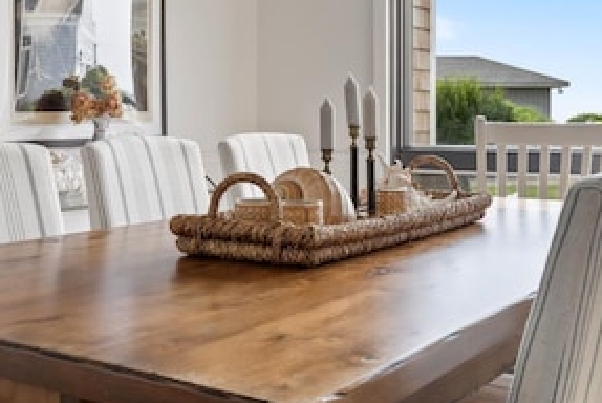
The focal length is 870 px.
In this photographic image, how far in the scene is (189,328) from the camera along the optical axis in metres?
1.07

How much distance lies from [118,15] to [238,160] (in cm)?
132

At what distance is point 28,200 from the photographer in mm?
2029

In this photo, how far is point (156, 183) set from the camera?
7.82 ft

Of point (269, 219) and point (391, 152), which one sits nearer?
point (269, 219)

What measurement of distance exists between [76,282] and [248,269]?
294 mm

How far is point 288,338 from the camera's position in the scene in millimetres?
1033

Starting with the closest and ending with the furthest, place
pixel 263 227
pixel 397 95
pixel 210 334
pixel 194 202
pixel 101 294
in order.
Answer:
pixel 210 334, pixel 101 294, pixel 263 227, pixel 194 202, pixel 397 95

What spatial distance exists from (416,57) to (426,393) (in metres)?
3.08

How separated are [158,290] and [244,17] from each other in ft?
10.3

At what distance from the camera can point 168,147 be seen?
8.07ft

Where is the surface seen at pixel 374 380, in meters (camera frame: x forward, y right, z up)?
(0.89, 0.07, -0.18)

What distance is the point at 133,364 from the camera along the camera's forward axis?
919mm

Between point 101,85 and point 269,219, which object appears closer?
point 269,219

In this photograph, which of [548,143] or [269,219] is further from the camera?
[548,143]

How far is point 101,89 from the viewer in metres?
3.44

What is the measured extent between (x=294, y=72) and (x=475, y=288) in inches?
119

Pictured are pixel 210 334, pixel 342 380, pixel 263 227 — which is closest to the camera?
pixel 342 380

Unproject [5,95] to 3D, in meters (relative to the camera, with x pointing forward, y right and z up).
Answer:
(3.10, -1.07, 0.38)

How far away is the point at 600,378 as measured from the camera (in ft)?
3.20

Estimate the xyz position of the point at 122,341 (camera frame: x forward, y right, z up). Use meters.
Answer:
(1.01, -0.20, -0.16)

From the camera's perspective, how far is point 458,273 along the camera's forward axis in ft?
4.78

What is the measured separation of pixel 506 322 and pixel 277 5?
329 centimetres
